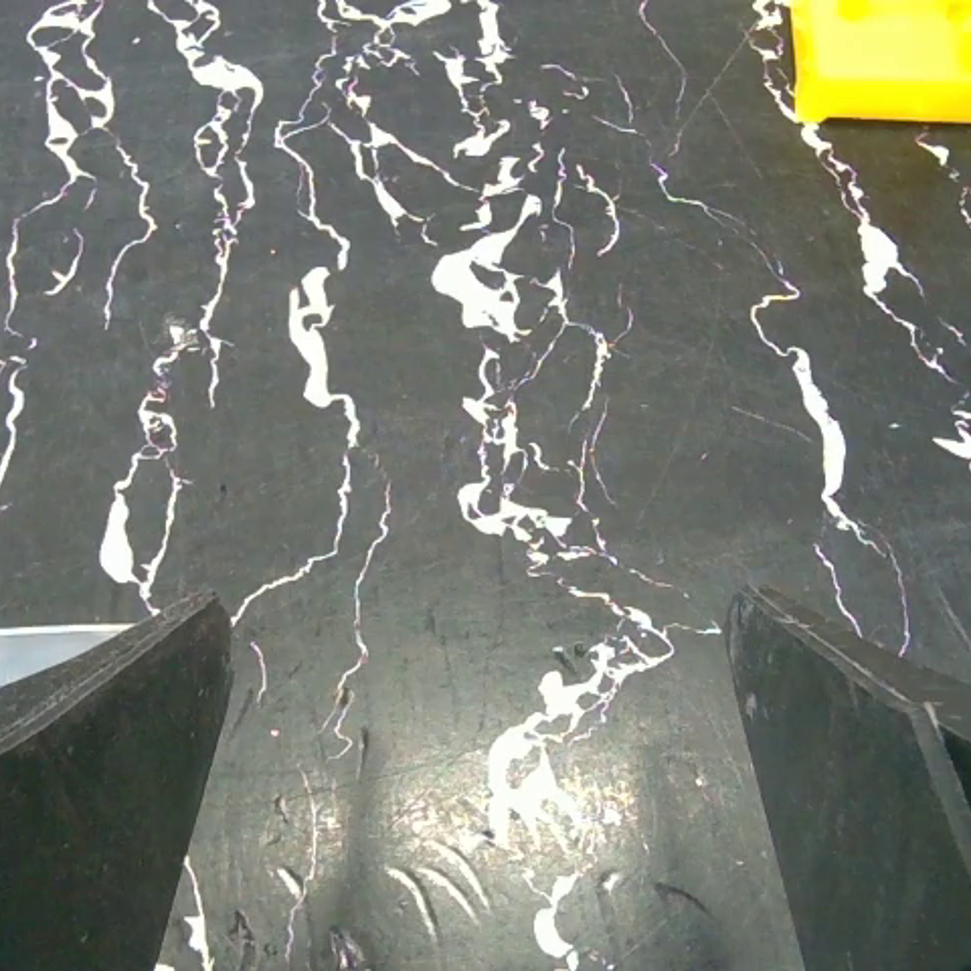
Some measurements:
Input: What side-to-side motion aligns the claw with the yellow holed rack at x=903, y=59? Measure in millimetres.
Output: The horizontal offset in the image from the tool tip to the yellow holed rack is 149 millimeters to the right.
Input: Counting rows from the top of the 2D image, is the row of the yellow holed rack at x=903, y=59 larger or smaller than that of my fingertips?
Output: The row number is smaller for the yellow holed rack at x=903, y=59.
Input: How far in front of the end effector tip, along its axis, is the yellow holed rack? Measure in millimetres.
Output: The yellow holed rack lies ahead of the gripper tips, along the gripper axis, by 215 millimeters.
